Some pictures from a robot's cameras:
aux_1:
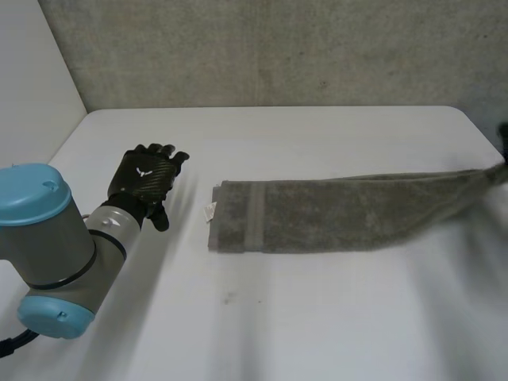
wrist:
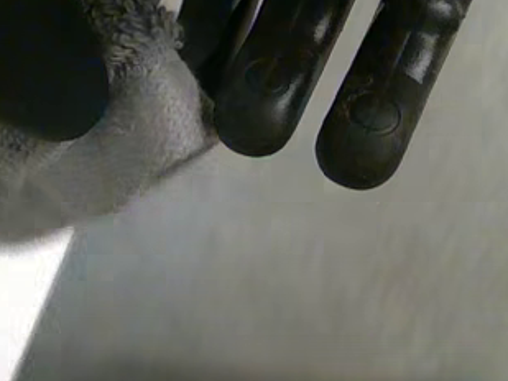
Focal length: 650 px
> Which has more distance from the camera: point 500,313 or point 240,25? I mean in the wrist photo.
point 500,313
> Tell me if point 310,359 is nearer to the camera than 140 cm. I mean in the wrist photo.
yes
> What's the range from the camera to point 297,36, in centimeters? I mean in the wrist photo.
approx. 12.6 cm
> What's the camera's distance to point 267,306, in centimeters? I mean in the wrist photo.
approx. 76.4 cm
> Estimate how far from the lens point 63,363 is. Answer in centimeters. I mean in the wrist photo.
approx. 80.8 cm
